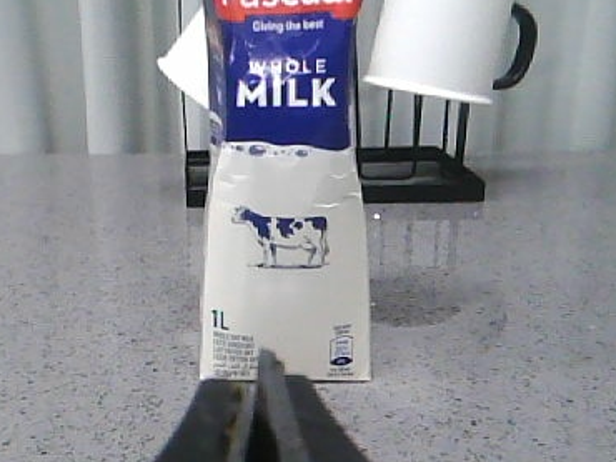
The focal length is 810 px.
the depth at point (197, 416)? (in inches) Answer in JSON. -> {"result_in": 4.0}
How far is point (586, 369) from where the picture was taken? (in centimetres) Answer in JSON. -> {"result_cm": 37.7}
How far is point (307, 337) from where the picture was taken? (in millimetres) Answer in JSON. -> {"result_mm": 344}
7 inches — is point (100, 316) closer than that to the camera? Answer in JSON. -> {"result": false}
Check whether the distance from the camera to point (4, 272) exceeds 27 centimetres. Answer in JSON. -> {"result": true}
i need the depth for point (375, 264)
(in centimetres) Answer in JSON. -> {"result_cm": 49.9}
